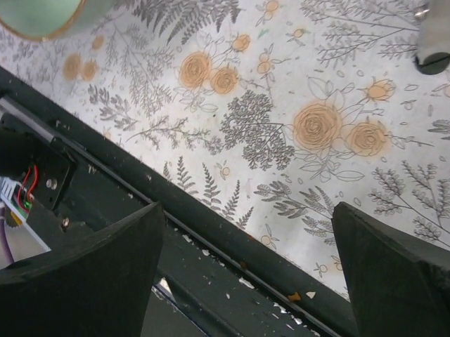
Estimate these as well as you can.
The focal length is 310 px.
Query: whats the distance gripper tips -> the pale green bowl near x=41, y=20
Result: 9.1 in
